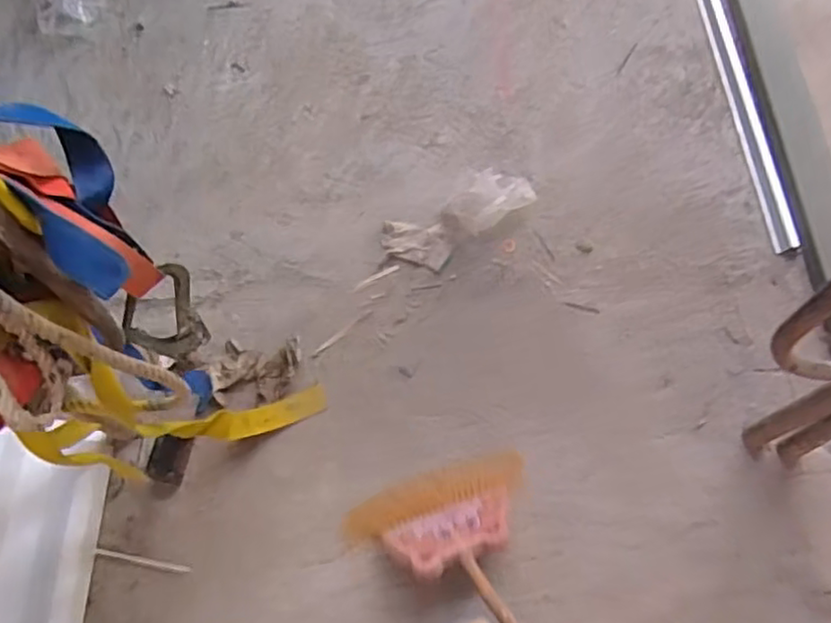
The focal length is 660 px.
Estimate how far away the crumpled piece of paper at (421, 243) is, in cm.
143.5
